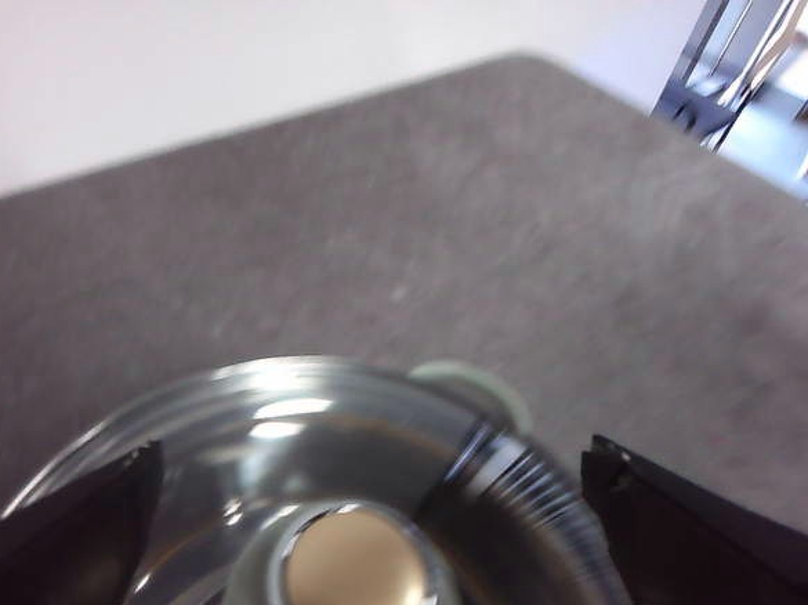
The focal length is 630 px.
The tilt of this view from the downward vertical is 47°.
